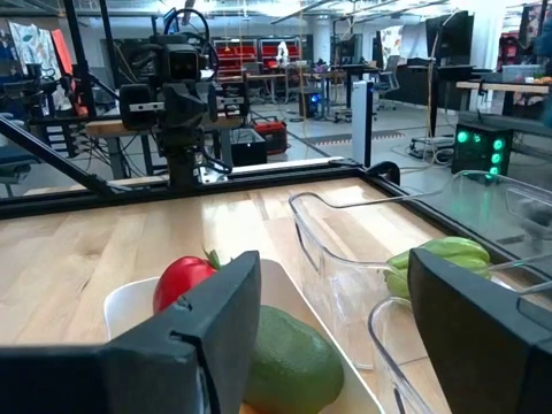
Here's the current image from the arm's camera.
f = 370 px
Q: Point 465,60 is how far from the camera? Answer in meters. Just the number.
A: 3.03
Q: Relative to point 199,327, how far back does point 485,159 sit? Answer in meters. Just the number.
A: 2.96
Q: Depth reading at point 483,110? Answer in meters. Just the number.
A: 2.95
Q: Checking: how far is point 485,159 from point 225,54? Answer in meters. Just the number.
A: 2.79
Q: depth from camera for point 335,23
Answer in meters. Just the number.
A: 4.31
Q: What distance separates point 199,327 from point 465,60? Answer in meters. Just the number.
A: 3.59
